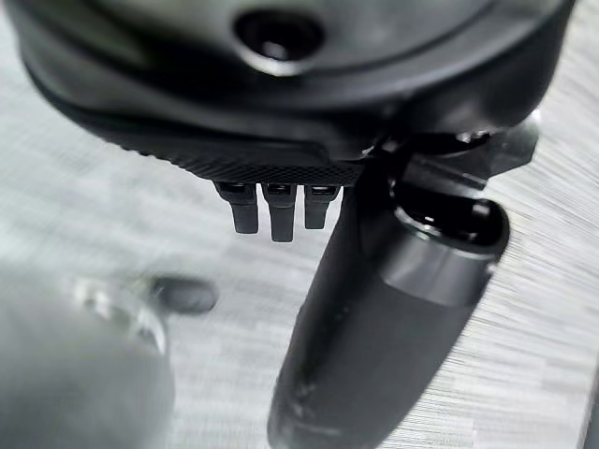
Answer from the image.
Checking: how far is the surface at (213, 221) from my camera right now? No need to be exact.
21 inches
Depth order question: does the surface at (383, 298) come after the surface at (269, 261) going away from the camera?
no
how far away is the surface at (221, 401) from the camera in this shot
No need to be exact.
22 inches
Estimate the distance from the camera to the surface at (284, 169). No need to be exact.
3 inches
